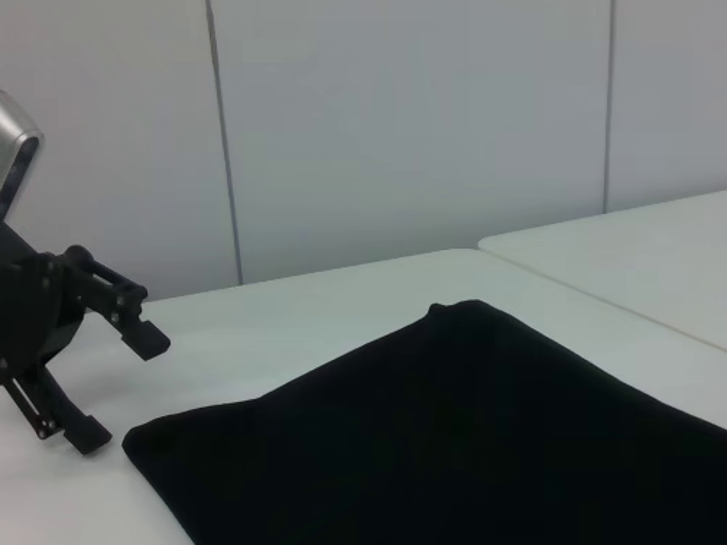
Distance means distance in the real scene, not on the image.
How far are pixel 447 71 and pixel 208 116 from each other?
23.2 centimetres

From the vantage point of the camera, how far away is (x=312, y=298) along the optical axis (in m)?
0.708

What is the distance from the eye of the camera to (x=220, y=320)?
670 mm

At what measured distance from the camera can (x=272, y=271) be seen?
0.828m

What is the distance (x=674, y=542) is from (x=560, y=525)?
1.82 inches

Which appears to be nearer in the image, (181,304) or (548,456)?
(548,456)

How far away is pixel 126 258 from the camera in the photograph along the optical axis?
2.549 feet

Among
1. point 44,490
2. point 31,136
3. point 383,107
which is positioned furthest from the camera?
point 383,107

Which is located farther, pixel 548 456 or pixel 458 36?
pixel 458 36

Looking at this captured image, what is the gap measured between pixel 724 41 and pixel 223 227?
0.569m

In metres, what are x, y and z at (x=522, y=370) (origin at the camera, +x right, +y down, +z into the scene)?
(0.097, 0.060, 0.533)

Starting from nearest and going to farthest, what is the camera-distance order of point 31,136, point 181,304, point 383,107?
point 31,136, point 181,304, point 383,107

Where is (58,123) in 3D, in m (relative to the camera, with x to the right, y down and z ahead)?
(-0.251, -0.122, 0.731)

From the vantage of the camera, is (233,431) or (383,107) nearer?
(233,431)

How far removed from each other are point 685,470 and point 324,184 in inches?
18.99

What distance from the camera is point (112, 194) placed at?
0.760 metres

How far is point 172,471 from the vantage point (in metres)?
0.434

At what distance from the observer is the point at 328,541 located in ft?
1.224

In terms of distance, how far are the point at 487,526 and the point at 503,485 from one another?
0.118 feet

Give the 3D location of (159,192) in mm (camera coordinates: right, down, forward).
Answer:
(-179, -70, 773)

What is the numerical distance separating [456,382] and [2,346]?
251mm

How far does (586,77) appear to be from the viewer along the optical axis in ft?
2.934

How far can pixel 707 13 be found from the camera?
3.040 feet
